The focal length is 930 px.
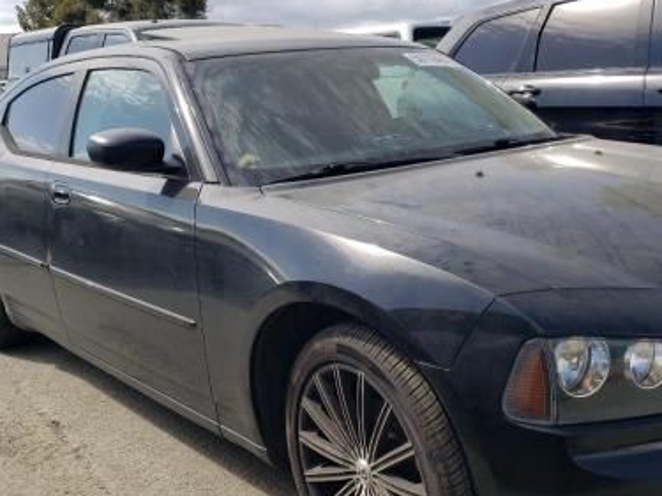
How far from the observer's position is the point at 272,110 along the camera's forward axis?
3.17 metres

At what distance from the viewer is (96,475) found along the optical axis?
3.44m

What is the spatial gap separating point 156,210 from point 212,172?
27 cm

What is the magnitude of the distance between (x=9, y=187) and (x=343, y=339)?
2478 mm

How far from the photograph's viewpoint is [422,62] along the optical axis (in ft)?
12.3

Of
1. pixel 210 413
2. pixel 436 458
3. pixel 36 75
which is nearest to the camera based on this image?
pixel 436 458

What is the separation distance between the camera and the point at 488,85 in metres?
3.87

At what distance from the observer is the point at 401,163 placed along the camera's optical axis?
304 cm

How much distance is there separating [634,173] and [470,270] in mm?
1033

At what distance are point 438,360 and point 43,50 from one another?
13.3 meters

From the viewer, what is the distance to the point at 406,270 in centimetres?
221

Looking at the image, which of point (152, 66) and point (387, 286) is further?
point (152, 66)

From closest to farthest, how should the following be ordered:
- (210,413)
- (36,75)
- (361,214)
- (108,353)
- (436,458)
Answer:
(436,458) < (361,214) < (210,413) < (108,353) < (36,75)

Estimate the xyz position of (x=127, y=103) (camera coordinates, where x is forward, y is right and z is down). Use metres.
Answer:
(3.58, -0.76, -0.54)

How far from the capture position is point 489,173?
292 centimetres

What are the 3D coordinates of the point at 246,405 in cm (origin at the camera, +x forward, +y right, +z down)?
(281, -25, 47)

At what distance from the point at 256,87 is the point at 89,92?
1013 mm

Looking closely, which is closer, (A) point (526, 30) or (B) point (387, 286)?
(B) point (387, 286)

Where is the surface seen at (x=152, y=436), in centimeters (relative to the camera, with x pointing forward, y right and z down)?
(373, -69, 74)

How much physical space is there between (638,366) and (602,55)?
11.4 ft

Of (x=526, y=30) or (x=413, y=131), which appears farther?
(x=526, y=30)

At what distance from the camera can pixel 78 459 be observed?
3.59 meters

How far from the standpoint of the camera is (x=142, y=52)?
361 cm
